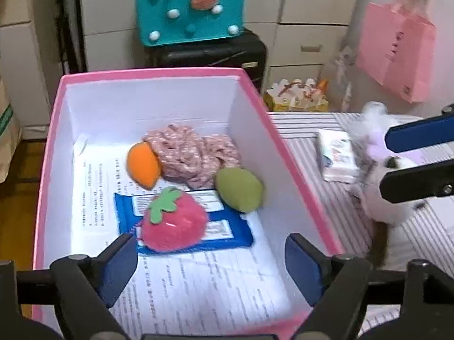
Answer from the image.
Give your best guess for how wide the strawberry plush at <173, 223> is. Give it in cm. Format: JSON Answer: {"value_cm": 5.8}
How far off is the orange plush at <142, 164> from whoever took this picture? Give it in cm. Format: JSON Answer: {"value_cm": 37.3}
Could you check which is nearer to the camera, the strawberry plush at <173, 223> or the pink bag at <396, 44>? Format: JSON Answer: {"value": "strawberry plush"}
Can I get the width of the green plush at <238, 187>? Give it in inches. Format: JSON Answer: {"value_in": 2.1}
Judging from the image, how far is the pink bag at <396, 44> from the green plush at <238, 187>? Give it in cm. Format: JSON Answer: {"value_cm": 94.5}
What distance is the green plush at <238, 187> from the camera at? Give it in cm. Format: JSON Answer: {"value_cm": 34.8}
